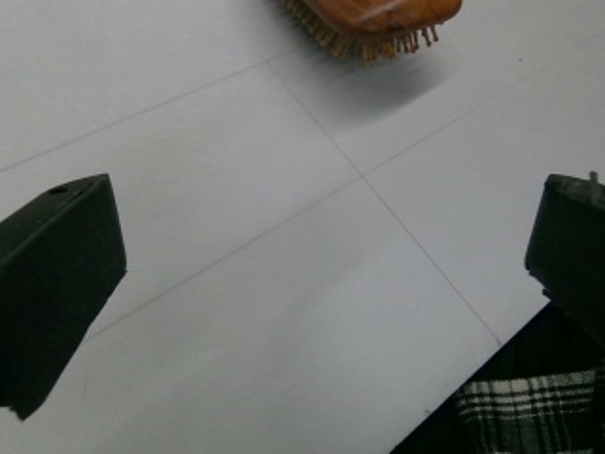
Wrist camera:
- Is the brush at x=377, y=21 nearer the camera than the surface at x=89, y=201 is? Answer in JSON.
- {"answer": false}
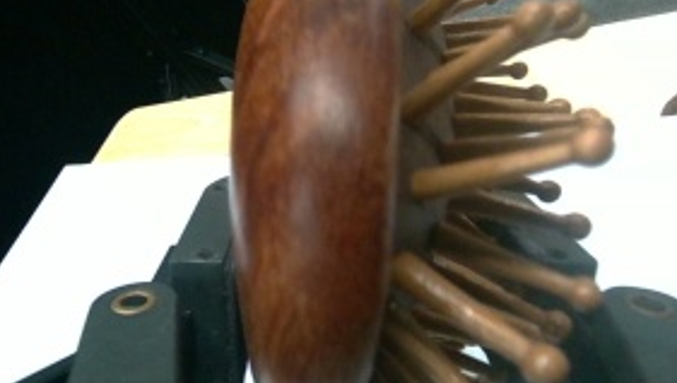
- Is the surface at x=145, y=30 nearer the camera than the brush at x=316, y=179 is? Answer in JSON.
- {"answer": false}
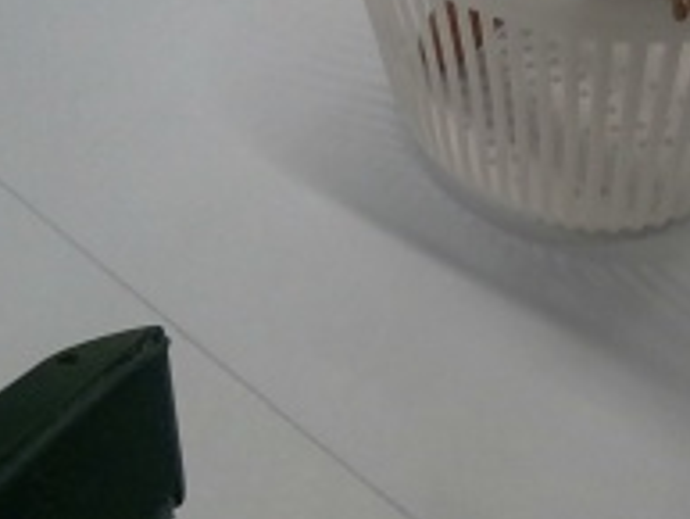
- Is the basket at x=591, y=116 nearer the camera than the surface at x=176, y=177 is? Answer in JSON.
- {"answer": true}
